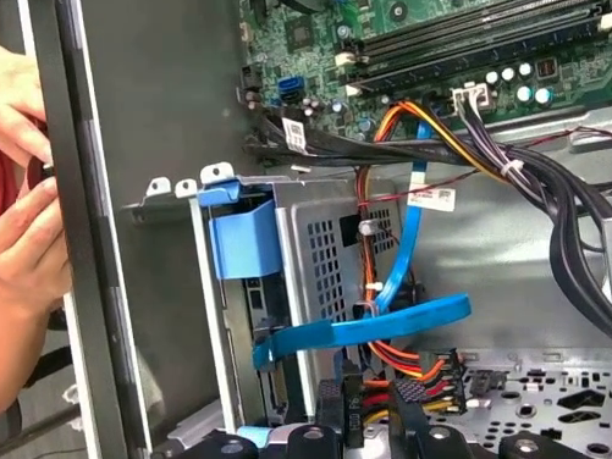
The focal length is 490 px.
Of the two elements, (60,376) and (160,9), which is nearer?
(160,9)

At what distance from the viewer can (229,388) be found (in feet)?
0.712

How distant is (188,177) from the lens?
29.1cm

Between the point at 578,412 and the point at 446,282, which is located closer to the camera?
the point at 578,412

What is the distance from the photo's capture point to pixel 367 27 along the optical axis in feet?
1.012

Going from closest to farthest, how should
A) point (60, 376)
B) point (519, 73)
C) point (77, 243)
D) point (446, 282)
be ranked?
point (77, 243), point (519, 73), point (446, 282), point (60, 376)

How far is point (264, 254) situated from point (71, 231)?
9.5 cm

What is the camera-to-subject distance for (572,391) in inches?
9.90

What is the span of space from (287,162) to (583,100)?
0.194 metres

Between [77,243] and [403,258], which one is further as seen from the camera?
[403,258]

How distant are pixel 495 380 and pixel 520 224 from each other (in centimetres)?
9.5

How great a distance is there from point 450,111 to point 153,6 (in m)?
0.180

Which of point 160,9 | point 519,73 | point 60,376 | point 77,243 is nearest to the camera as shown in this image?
point 77,243

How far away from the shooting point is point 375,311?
25.5 centimetres

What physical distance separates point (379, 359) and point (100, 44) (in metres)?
0.214

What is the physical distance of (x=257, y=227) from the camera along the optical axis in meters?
0.198

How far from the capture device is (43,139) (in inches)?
16.65

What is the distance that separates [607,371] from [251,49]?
1.026ft

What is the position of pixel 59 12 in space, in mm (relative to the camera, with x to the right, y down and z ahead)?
(-111, -97, 220)

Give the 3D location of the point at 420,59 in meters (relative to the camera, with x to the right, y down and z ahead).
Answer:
(0.069, -0.103, 0.286)

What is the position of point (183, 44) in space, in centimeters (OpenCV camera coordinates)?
(-7.5, -11.4, 30.0)

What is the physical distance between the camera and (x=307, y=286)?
21.3 centimetres

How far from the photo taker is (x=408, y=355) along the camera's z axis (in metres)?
0.226
